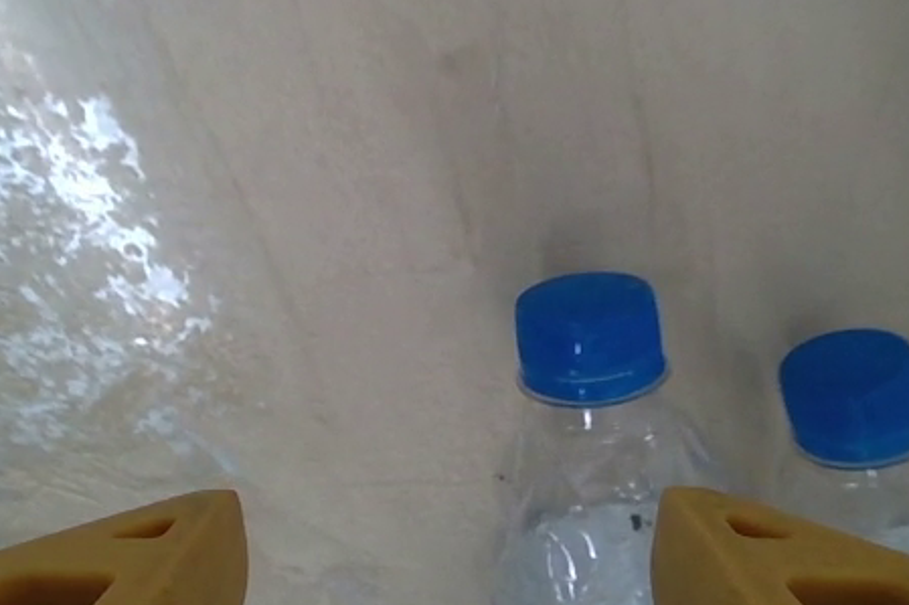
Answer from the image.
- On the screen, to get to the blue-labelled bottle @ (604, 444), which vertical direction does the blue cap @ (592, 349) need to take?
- down
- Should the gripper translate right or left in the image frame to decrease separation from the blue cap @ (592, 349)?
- right
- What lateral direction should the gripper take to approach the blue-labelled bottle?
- right
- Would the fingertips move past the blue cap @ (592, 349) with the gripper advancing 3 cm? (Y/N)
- N
